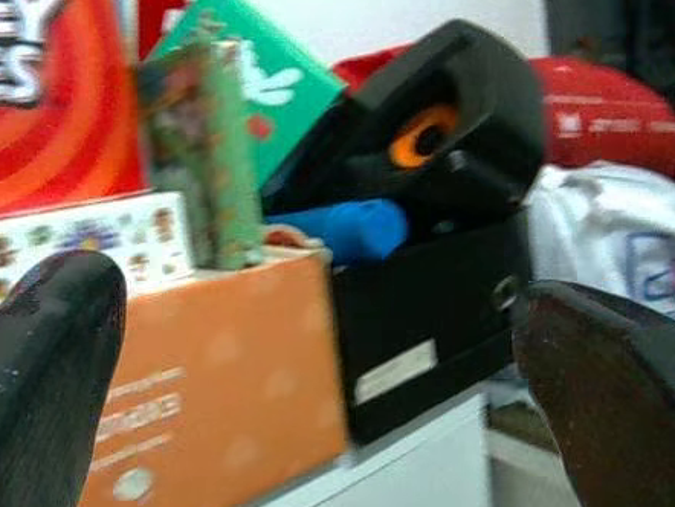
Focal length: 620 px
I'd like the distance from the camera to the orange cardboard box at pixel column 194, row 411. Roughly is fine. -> Looks like 34 cm.
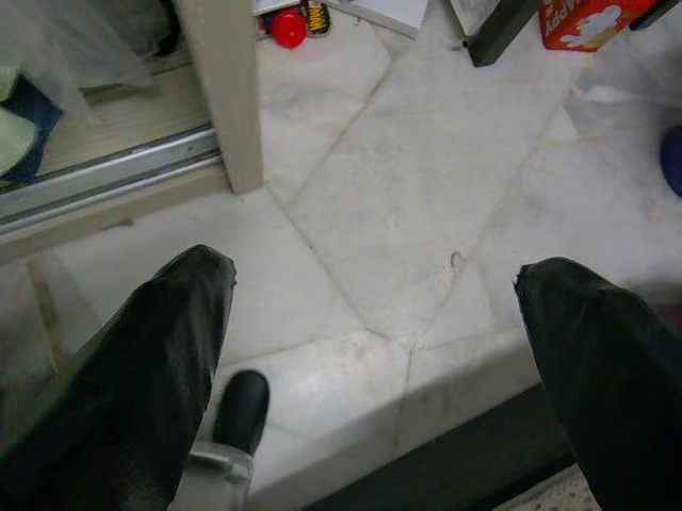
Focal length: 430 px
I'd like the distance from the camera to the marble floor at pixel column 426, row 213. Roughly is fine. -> Looks like 73 cm.
